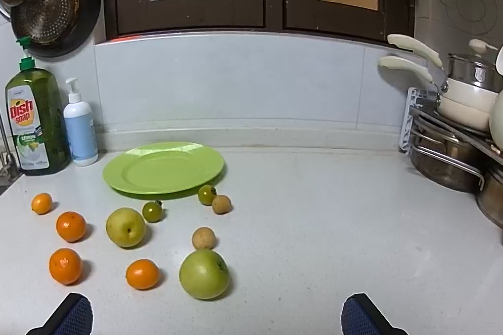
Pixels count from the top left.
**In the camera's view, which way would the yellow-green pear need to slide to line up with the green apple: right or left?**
right

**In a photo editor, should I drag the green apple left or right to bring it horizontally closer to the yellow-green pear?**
left

